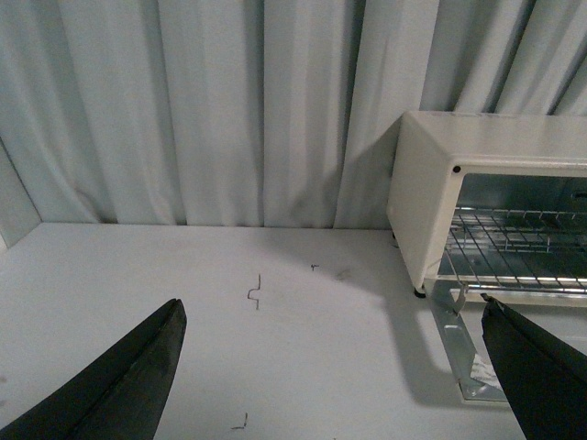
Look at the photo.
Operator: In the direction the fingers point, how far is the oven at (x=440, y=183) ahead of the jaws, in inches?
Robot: 11.0 inches
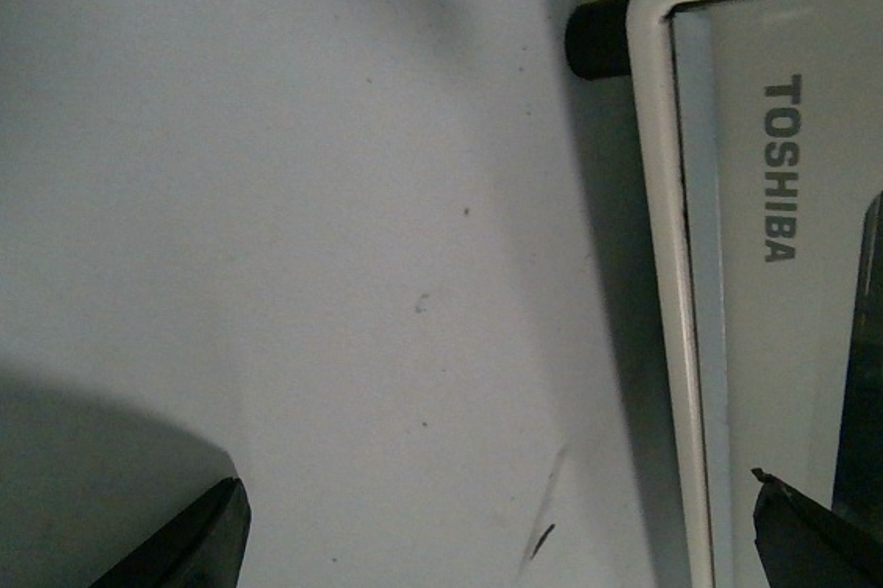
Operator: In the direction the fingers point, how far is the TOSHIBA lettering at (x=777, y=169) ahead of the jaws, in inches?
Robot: 1.8 inches
